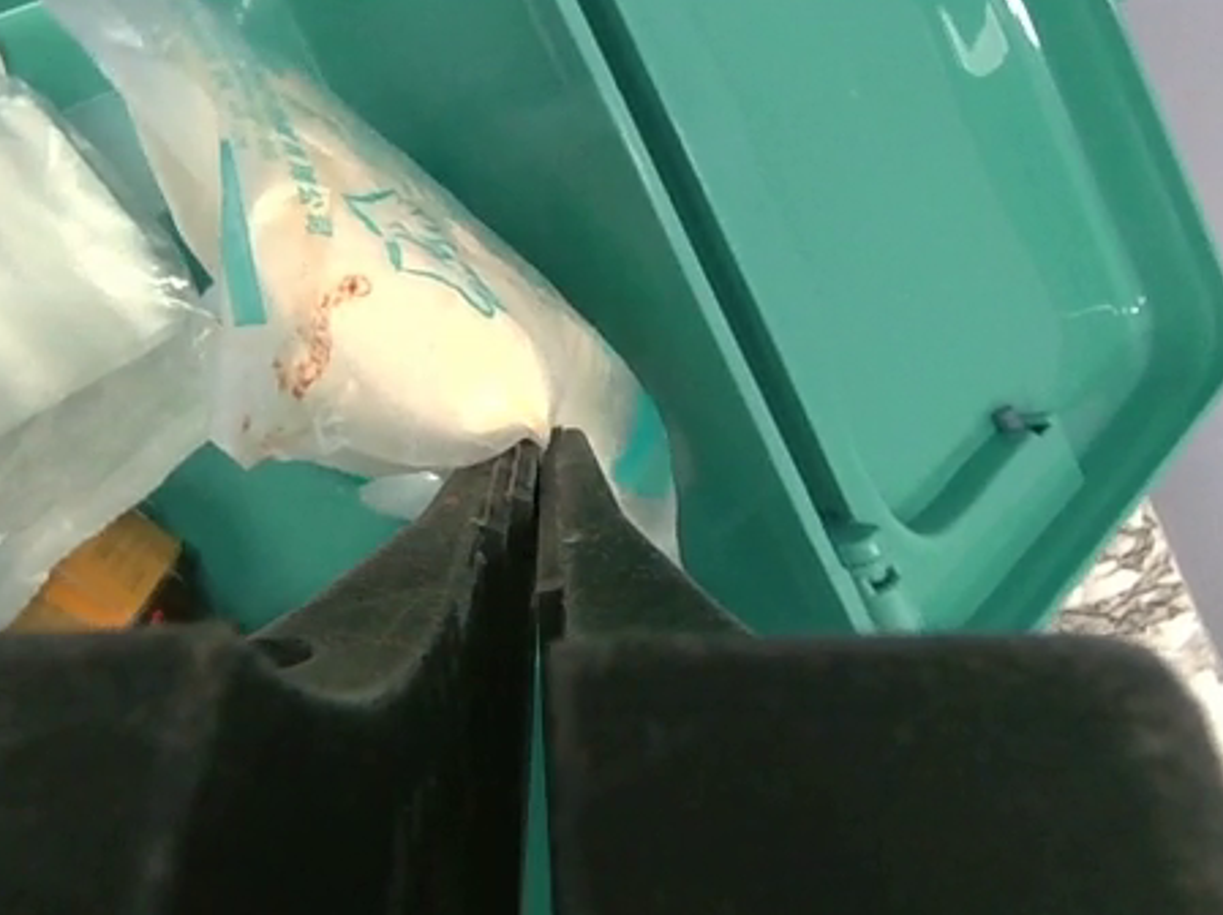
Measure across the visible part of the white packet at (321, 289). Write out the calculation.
Real size ≈ 4.1 cm
Edge pixels: (216, 409), (423, 174)
Size in the image = √((423 - 216)² + (409 - 174)²) = 313 px
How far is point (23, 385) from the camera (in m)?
0.20
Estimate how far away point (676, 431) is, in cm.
19.4
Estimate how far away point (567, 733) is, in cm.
3.2
